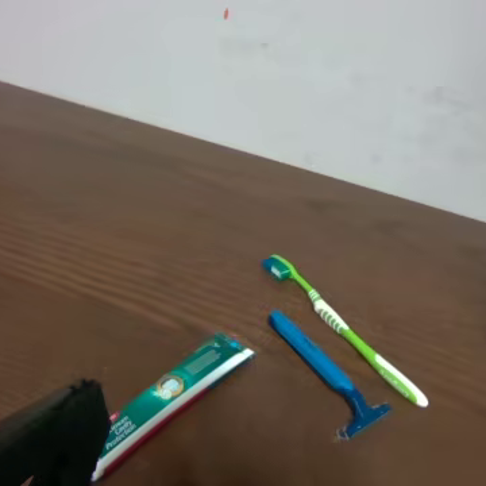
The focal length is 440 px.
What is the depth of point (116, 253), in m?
0.374
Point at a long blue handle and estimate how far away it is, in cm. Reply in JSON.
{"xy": [288, 330], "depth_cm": 33.1}
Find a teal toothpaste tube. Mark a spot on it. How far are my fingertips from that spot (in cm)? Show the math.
Where the fingertips would meet: pixel (300, 399), depth ≈ 9.5 cm
Teal toothpaste tube: pixel (222, 355), depth ≈ 29.4 cm
Forward = object depth − fingertip depth = 29.4 − 9.5 = 19.9 cm
Right of the fingertips ≈ -5.5 cm
Down from the fingertips ≈ 4.1 cm
Distance = √(forward² + right² + down²) = √(19.9² + (-5.5)² + 4.1²) = 21.0 cm
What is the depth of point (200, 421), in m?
0.264
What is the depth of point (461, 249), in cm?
53.2
